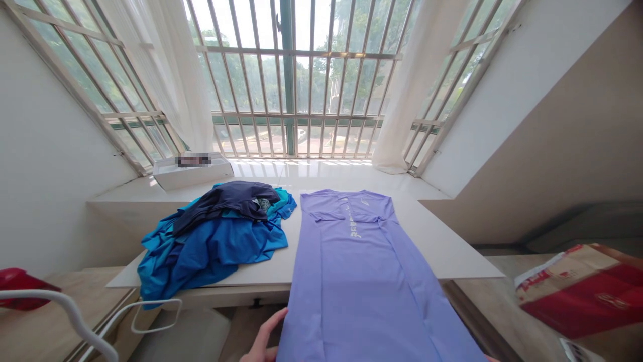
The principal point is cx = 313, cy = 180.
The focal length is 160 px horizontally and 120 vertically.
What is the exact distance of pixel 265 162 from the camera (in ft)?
4.469

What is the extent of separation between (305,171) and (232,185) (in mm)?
936

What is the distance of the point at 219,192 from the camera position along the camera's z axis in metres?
0.473

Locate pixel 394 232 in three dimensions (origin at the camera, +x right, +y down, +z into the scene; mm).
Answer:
(254, 215, 487)

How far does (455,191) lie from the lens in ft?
2.585

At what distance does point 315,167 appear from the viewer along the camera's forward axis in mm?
1387

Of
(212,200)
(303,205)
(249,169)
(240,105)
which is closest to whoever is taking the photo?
(212,200)

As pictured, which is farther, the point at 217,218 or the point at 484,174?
the point at 484,174

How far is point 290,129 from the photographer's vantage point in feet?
3.984

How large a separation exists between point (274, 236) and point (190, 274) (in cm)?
20.2

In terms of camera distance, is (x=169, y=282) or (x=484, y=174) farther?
(x=484, y=174)

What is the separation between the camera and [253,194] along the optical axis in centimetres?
53.2

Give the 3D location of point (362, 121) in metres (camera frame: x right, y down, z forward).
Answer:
(0.377, -0.582, 1.178)

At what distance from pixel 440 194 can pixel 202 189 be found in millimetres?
1359

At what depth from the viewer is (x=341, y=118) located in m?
1.133

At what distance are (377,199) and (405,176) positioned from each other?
58.9cm

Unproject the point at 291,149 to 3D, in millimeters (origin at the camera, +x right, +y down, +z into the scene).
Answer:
(-186, -351, 1332)

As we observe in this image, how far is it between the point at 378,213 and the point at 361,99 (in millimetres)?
1009

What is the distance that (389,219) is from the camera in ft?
1.772

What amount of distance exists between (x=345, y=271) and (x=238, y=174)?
1436 millimetres

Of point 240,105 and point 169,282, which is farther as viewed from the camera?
point 240,105

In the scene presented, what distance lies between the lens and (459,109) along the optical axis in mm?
747

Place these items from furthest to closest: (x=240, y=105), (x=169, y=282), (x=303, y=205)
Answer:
(x=240, y=105) → (x=303, y=205) → (x=169, y=282)
